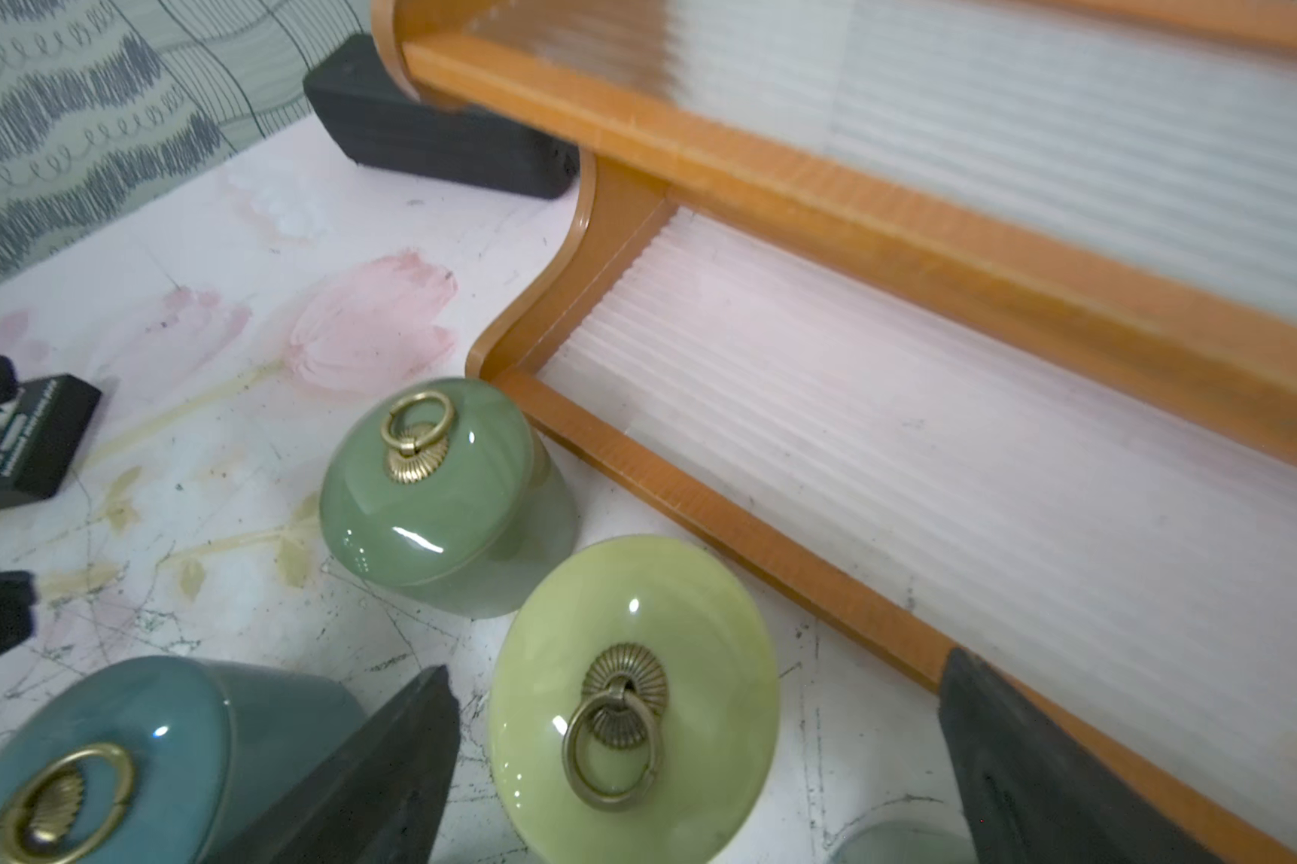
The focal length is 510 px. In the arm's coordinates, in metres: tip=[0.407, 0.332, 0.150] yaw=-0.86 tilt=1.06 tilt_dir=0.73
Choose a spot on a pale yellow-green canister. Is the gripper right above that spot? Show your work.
Pale yellow-green canister: at (637, 680)
Going straight down, the gripper lands at: (701, 710)
Gap right in the image ≈ -0.016 m
Gap up in the image ≈ 0.006 m
Image right, in the arm's axes = (cos(yaw), sin(yaw)) = (cos(-0.86), sin(-0.86)) = (0.652, -0.758)
Image up, in the arm's axes = (-sin(yaw), cos(yaw)) = (0.758, 0.652)
Move = gap right × image right + gap up × image up = -0.016 × (0.652, -0.758) + 0.006 × (0.758, 0.652) = (-0.006, 0.016) m
New position = tip + move = (0.407, 0.332) + (-0.006, 0.016) = (0.401, 0.348) m
Length of the move = √((-0.006)² + 0.016²) = 0.017 m
Lined up (within 0.02 m)? 0.017 < 0.02, so yes
